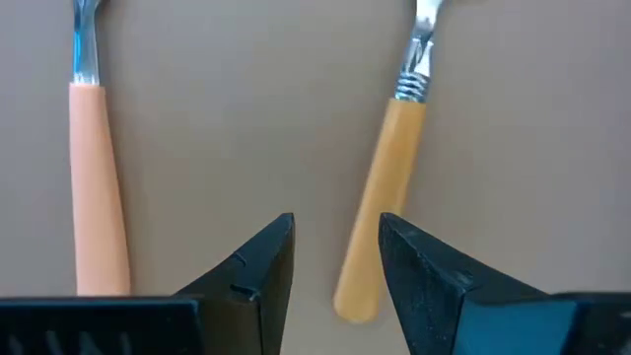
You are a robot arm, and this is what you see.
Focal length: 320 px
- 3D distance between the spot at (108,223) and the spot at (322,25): 4.6 in
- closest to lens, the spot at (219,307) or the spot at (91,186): the spot at (219,307)
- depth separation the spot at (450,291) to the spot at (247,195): 2.9 in
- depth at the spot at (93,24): 4.5 in
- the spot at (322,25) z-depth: 4.7 in
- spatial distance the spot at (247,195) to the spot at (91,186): 2.4 in
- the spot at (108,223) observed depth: 5.3 in
